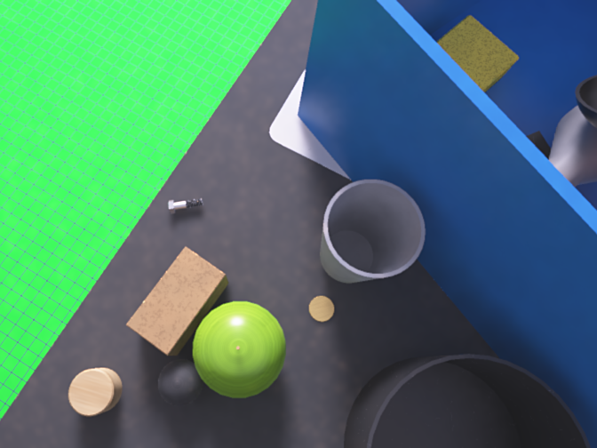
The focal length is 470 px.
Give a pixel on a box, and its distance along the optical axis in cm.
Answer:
(179, 302), 39.8 cm

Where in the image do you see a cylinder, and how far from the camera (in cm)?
(95, 391), 39.4 cm

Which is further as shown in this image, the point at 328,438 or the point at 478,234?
the point at 328,438

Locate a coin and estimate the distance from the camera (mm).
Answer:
(321, 308), 459 mm

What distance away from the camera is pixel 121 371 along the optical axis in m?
0.428

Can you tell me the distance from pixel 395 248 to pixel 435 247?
4.0 cm

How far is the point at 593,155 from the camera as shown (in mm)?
417

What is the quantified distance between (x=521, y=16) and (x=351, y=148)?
0.298m

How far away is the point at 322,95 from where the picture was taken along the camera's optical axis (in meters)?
0.436

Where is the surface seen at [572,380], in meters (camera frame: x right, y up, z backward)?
(0.212, -0.121, -0.378)

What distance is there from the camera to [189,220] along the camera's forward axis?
47.2cm

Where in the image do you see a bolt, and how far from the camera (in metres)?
[183, 204], 0.465 metres

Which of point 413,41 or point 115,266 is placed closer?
point 413,41

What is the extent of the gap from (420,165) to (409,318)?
0.168 meters

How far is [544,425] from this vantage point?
401mm

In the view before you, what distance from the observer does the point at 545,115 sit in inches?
21.15

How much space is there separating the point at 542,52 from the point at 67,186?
4.271 feet

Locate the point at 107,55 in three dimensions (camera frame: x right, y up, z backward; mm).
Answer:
(-642, 565, -1530)

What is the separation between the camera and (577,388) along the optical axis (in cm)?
37.9

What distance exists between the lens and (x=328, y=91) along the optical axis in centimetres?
42.0
